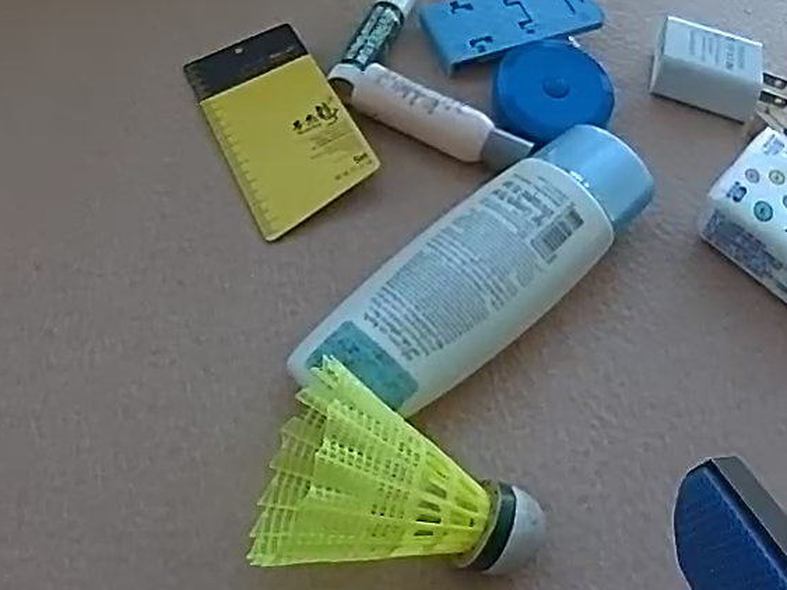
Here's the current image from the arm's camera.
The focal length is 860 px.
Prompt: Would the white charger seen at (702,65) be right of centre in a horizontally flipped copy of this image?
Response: no

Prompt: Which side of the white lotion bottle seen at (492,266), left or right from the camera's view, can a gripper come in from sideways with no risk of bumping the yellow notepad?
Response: right

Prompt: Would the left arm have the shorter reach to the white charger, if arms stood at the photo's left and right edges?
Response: no

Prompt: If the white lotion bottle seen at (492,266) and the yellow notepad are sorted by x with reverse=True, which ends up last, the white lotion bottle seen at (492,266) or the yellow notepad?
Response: the yellow notepad

